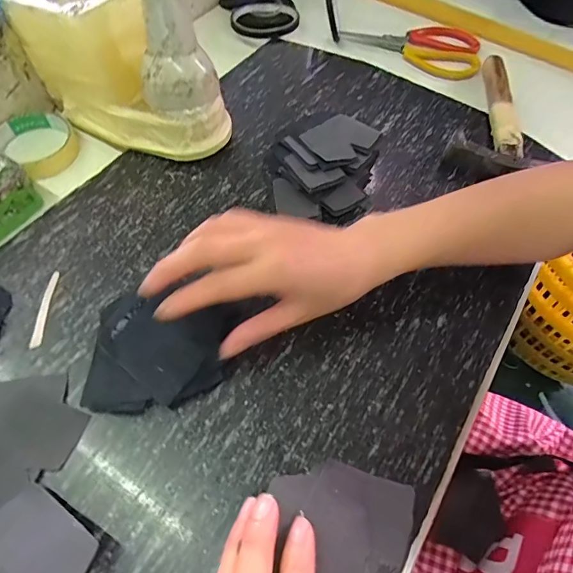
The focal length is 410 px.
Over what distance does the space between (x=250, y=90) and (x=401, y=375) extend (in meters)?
0.360

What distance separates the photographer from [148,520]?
0.261 meters

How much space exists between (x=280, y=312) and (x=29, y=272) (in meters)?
0.226

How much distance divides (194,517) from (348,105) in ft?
1.387

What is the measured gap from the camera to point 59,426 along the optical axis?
0.285 meters

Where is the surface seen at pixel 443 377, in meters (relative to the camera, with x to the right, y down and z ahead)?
(0.121, 0.070, 0.318)

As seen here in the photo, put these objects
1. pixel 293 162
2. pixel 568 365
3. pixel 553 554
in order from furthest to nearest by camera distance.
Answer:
pixel 568 365 → pixel 293 162 → pixel 553 554

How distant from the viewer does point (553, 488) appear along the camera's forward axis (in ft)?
1.208

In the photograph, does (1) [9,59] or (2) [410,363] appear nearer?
(2) [410,363]

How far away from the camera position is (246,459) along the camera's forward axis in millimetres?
282

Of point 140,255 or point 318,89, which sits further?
point 318,89

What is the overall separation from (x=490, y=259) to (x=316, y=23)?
46.9cm

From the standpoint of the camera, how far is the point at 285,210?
0.379 meters

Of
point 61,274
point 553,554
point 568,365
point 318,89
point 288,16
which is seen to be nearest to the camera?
point 553,554

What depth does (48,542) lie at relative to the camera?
0.231 meters

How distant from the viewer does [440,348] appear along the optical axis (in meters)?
0.329

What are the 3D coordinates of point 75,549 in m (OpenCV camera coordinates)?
(-0.118, 0.147, 0.230)

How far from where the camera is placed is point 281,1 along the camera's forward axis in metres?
0.559

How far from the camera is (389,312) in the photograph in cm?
34.4

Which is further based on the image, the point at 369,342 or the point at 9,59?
the point at 9,59

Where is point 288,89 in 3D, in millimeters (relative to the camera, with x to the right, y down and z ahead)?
(2, -227, 474)

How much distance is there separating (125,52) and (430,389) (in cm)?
39.4

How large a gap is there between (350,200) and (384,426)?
204 mm
